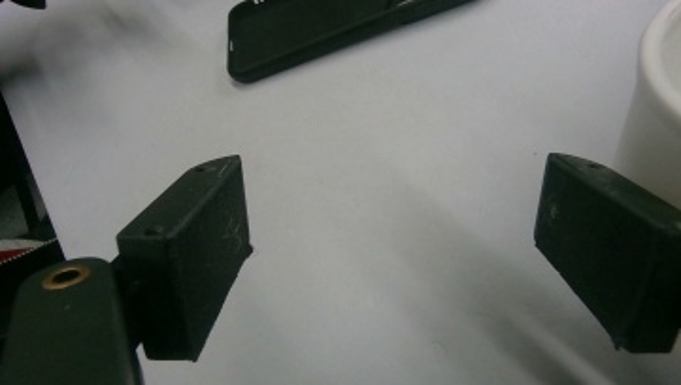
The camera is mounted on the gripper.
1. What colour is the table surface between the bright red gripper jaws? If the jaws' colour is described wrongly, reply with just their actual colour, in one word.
Black
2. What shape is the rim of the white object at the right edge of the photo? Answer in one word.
Round
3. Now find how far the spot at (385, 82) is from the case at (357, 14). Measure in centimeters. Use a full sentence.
The segment joining the case at (357, 14) and the spot at (385, 82) has a length of 6.5 cm.
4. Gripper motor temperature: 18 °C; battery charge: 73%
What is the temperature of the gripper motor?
The gripper motor temperature is 18 °C.
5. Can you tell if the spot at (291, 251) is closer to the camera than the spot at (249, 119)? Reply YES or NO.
YES
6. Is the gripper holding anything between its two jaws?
No, the space between the jaws is empty.
